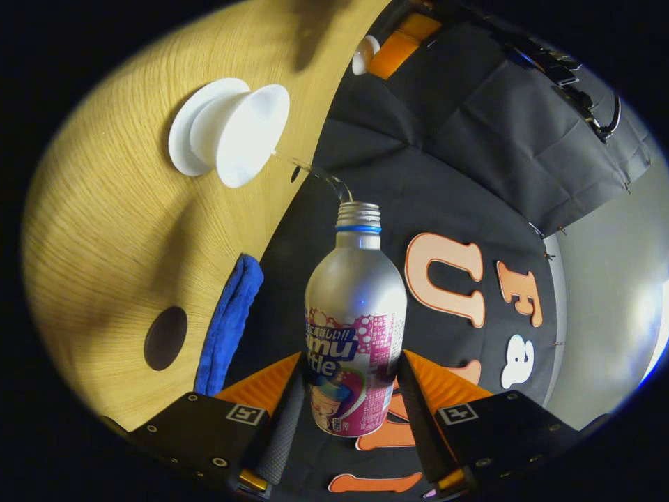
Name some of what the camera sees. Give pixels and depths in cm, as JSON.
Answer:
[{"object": "bottle", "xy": [355, 335], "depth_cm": 10.1}]

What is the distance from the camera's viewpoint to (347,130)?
645mm

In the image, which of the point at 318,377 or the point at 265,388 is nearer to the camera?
the point at 265,388

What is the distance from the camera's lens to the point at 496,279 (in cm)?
60.9

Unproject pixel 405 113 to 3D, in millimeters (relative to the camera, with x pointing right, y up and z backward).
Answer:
(248, 572, -642)

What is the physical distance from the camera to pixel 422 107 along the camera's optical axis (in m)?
0.633

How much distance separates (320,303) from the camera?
0.355 ft

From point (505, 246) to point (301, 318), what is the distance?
2.689 ft

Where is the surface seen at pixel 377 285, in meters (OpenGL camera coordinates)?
(0.021, -0.019, -0.106)

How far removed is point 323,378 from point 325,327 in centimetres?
3.7

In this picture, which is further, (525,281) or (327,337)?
(525,281)

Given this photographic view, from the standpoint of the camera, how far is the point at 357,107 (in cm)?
63.6

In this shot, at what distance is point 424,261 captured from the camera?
567mm

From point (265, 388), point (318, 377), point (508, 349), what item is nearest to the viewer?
point (265, 388)

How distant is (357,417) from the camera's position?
0.317ft

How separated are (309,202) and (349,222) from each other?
519mm

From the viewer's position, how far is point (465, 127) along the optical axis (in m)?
0.646

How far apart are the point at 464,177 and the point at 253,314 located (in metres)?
0.907
